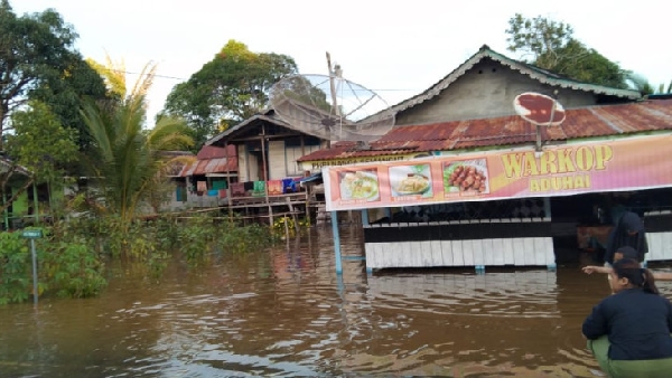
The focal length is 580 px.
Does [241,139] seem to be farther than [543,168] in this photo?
Yes

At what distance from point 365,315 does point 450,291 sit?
6.42 ft

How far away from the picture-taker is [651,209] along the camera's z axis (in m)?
11.7

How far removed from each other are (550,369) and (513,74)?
10027 mm

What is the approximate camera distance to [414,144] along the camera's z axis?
38.0 ft

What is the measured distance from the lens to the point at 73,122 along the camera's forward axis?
22.2 metres

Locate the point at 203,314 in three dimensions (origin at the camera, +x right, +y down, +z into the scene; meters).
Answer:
(-2.11, 2.00, 9.26)

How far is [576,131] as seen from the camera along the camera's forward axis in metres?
10.3

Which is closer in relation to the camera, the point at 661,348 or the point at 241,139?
the point at 661,348

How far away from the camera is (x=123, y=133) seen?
661 inches

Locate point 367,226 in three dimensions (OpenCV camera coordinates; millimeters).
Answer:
(643, 755, 11727)

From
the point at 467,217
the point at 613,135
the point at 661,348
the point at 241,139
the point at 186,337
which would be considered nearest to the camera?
the point at 661,348

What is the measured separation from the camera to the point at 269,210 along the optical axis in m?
24.8

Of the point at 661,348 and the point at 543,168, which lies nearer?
the point at 661,348

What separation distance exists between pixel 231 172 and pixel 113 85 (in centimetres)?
1035

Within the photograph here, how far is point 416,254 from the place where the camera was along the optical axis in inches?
454

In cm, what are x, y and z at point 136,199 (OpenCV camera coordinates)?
(-615, 33, 1792)

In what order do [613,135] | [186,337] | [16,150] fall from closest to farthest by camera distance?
[186,337] → [613,135] → [16,150]

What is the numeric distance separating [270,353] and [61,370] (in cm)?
233

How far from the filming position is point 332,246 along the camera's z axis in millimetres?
18250

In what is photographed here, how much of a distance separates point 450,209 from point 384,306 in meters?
4.27

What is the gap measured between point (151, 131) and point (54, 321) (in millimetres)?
10131

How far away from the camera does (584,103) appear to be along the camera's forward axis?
1364cm
